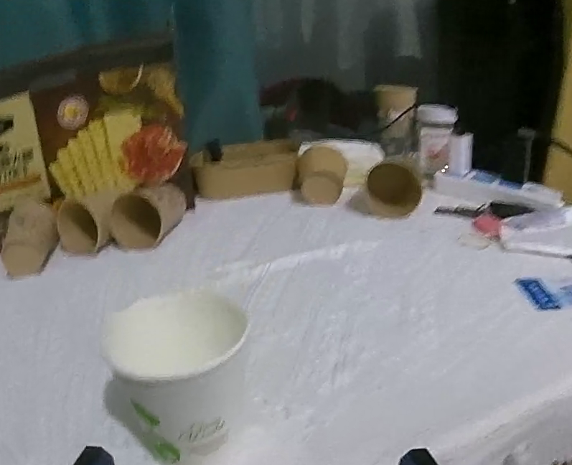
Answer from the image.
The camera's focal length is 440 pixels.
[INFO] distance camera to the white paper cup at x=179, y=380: 184 mm
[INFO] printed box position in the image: x=72, y=139
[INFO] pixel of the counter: x=390, y=320
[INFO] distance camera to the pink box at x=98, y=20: can't see any pink box
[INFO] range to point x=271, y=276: 446 mm
